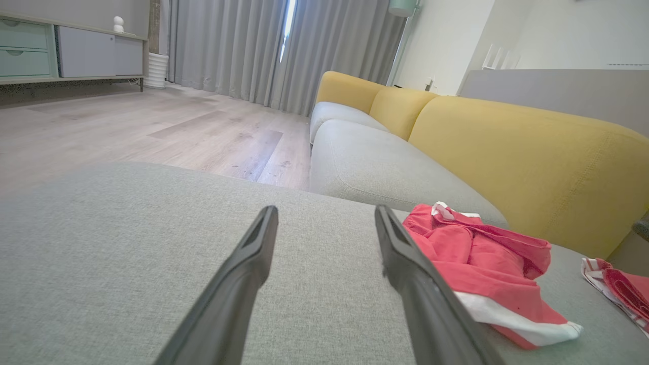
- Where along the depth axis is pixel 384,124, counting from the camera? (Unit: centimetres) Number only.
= 215.4
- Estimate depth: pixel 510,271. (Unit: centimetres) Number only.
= 25.6
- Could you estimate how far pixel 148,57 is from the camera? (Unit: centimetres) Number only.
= 233.1
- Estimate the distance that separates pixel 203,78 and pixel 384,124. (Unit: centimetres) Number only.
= 265.4
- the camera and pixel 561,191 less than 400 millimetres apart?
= No.
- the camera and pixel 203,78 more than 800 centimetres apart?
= No.
